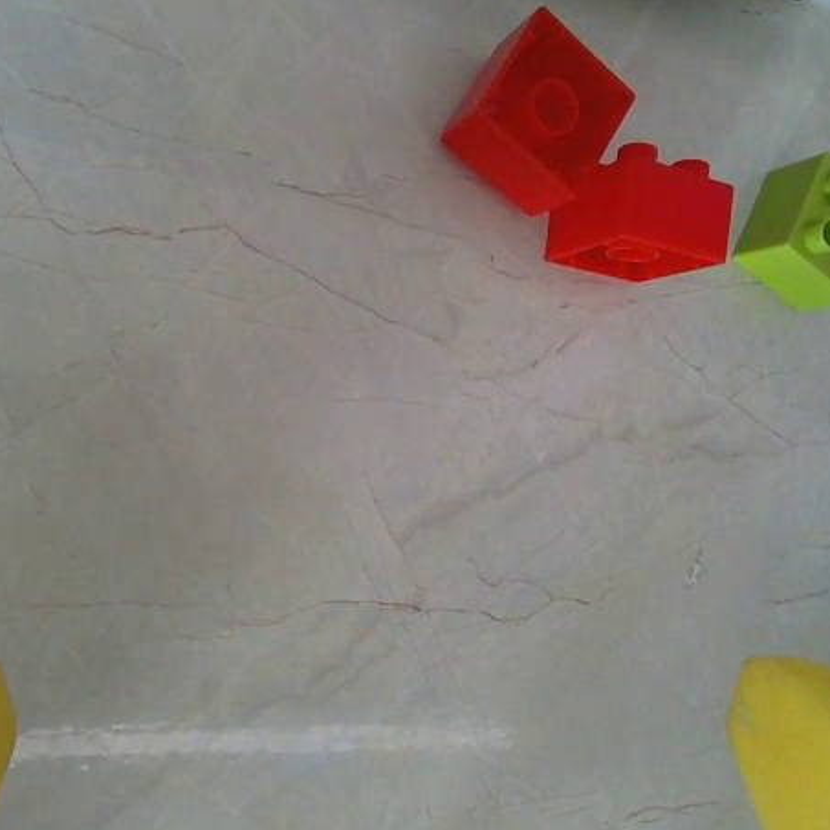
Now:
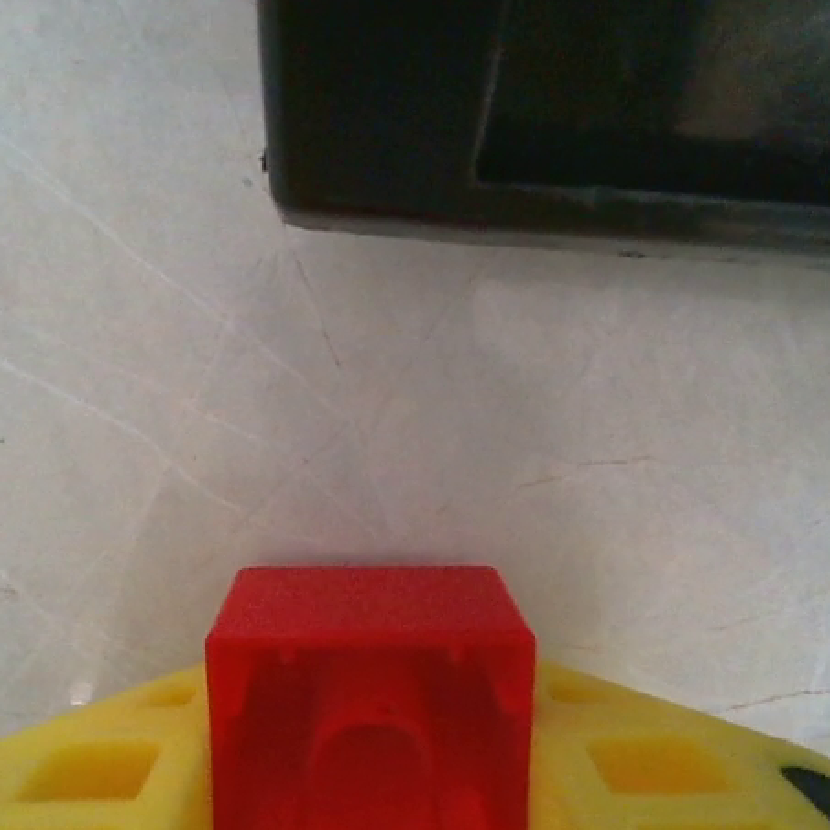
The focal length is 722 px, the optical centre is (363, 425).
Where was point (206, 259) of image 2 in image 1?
out of view
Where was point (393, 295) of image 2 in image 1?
out of view
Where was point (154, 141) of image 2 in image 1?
out of view
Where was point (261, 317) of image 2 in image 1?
out of view
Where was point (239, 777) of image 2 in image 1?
on the gripper
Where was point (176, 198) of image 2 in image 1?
out of view
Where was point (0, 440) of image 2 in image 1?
out of view
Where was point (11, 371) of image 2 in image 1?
out of view
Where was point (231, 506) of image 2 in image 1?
[306, 34]
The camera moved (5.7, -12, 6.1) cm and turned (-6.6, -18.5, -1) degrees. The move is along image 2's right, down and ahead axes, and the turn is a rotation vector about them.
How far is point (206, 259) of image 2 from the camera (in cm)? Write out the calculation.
Same point in image 1: out of view, so can't triangulate
Depth ≈ 8.6 cm
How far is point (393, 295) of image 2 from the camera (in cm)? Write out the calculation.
Same point in image 1: out of view, so can't triangulate
Depth ≈ 8.7 cm
